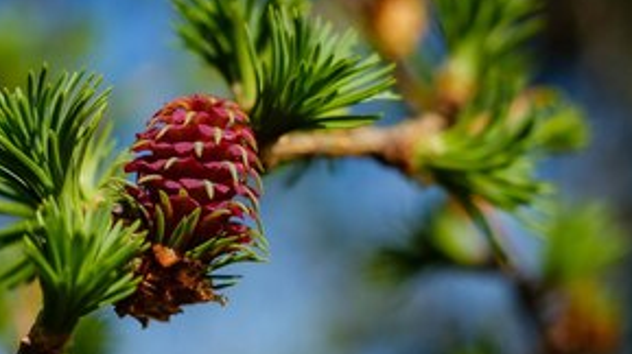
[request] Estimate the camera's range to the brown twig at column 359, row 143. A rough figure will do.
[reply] 161 millimetres
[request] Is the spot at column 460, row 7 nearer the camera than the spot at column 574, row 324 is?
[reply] yes
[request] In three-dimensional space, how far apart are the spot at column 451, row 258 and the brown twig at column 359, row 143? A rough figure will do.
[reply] 47 millimetres
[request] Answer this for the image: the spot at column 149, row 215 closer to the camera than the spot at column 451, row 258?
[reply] yes
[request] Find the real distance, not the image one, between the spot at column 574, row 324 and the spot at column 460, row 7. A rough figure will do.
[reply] 50 millimetres
